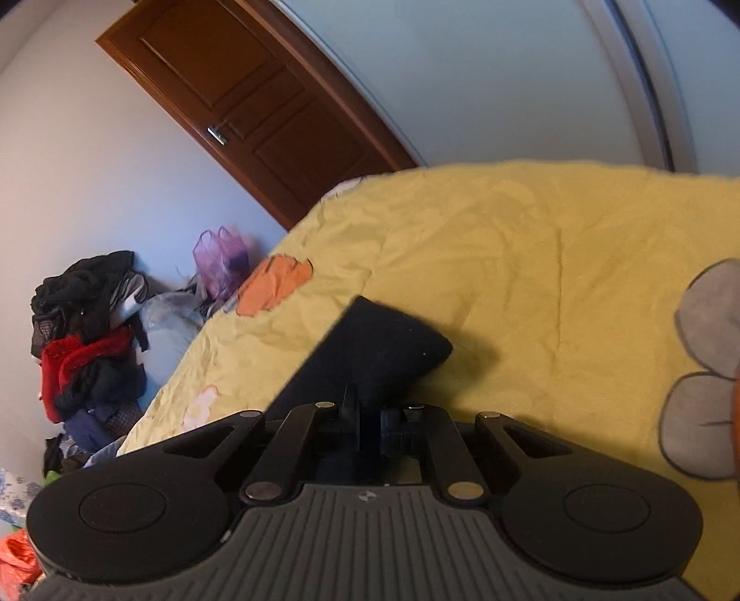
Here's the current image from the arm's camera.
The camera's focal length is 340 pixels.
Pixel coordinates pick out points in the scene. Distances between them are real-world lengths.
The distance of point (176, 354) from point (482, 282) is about 1.6 m.
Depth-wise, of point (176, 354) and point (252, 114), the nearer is point (176, 354).
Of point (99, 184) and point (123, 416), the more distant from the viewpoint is point (99, 184).
